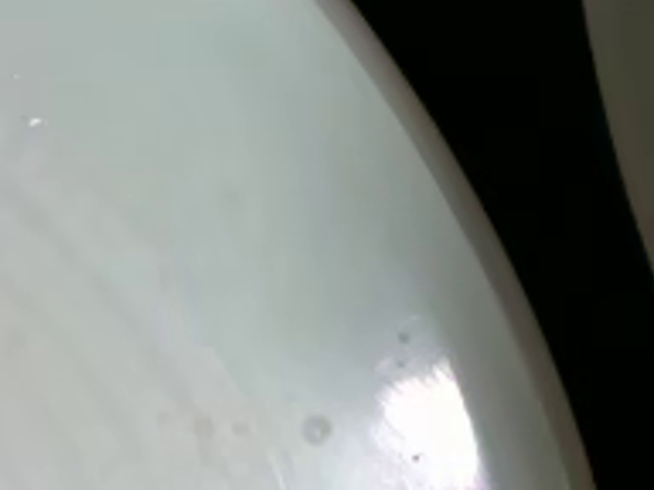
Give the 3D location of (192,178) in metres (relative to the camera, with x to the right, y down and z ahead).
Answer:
(-0.011, -0.006, 0.104)

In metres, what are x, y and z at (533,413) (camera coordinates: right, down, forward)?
(0.018, 0.015, 0.095)

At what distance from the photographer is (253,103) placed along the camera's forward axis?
0.100 metres

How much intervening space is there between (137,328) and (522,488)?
39mm

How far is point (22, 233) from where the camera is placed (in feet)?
0.371

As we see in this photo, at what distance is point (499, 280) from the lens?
3.73 inches

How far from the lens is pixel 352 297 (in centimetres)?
10.1

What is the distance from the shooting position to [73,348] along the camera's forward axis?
0.114 meters

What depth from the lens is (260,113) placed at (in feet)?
0.329

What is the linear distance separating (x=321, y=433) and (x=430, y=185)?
0.087ft

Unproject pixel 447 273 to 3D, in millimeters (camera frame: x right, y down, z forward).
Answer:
(11, 3, 96)

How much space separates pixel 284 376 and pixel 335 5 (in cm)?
3.4

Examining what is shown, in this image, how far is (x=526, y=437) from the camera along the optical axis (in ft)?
0.314

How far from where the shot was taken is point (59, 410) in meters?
0.117

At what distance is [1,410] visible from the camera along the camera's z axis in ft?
0.392
